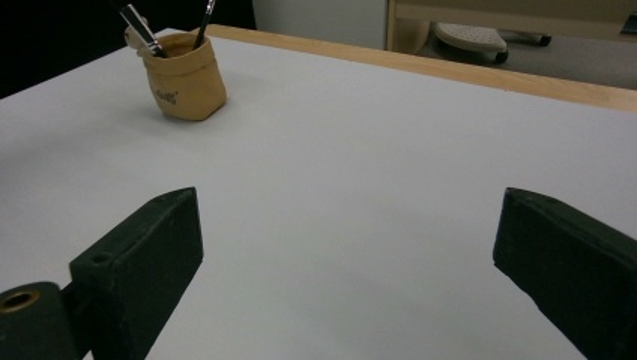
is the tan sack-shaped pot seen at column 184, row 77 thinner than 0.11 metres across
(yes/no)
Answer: yes
